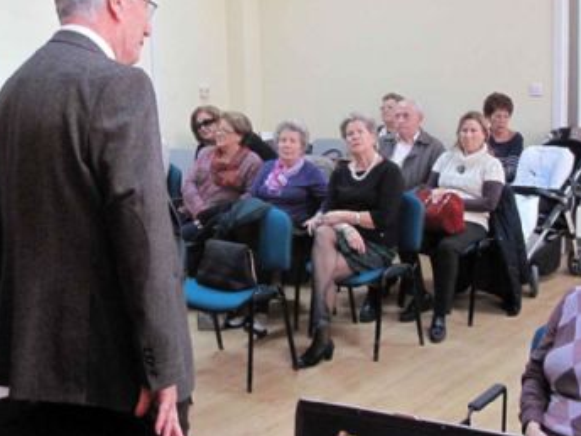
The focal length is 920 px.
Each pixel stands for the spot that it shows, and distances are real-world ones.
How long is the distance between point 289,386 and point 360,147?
126cm

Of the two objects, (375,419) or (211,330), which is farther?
(211,330)

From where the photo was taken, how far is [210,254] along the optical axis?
4.27 meters

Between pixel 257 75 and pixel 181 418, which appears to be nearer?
pixel 181 418

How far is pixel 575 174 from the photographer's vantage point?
19.3ft

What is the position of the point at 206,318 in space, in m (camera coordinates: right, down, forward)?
(-0.47, 0.56, 5.20)

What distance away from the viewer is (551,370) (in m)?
2.48

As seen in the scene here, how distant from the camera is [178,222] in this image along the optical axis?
1.77 m

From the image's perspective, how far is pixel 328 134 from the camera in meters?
7.79

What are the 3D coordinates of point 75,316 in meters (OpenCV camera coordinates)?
(-0.39, 0.18, 1.67)

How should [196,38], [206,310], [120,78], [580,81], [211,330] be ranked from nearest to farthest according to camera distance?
[120,78] < [206,310] < [211,330] < [580,81] < [196,38]

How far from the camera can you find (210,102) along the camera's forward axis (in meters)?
7.92

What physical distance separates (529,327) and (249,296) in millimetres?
1737

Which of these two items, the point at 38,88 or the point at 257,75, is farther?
the point at 257,75

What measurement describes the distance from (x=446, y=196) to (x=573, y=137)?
1471 millimetres

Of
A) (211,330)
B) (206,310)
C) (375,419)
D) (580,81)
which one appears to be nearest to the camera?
(375,419)

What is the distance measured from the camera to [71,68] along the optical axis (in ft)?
5.33

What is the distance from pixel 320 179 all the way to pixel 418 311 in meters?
0.88

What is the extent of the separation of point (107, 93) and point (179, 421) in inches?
24.8

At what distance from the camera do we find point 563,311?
2.53 metres

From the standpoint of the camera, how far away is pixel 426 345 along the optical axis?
479 cm

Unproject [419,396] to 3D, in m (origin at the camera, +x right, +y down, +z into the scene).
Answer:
(0.56, 0.78, 4.10)

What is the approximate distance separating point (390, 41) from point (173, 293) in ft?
19.5
